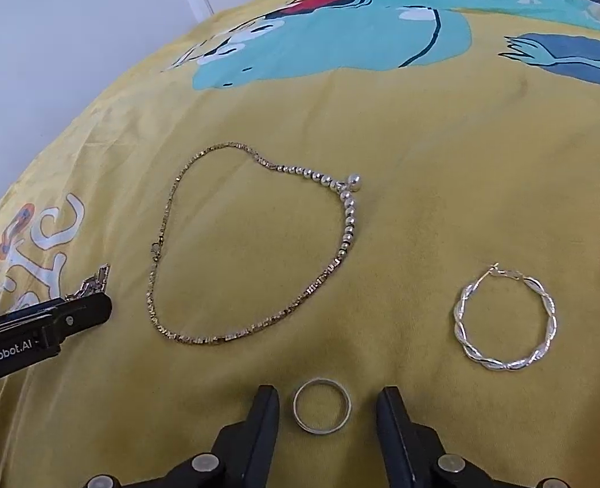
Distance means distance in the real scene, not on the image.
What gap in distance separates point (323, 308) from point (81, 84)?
71.62 inches

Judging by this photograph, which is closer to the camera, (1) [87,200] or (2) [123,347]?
(2) [123,347]

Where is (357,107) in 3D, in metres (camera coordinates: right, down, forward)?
(0.034, -0.087, 0.210)

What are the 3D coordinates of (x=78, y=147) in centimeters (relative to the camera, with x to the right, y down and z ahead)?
(-30.0, -14.3, 40.3)

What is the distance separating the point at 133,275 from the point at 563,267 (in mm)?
208

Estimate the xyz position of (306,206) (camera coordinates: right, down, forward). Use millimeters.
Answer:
(3, -18, 168)

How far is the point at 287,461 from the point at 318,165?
5.56 inches

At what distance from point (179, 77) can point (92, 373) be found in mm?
402

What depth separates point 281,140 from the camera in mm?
212

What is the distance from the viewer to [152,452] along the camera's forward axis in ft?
0.37

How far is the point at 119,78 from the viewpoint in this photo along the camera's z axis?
713 mm

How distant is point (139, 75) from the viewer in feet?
1.96

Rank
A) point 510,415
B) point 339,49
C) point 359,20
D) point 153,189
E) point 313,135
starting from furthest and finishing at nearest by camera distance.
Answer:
1. point 359,20
2. point 339,49
3. point 153,189
4. point 313,135
5. point 510,415

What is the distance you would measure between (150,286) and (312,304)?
0.09m

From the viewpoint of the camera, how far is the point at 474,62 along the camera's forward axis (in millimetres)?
219

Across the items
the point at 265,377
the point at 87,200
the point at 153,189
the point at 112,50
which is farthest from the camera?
the point at 112,50

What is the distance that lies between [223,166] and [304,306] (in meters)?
0.12

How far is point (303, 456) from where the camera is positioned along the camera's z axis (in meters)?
0.10

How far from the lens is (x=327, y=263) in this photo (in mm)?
142

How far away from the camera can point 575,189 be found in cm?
12.3

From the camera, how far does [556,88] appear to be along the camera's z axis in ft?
0.57

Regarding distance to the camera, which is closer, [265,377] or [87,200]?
[265,377]
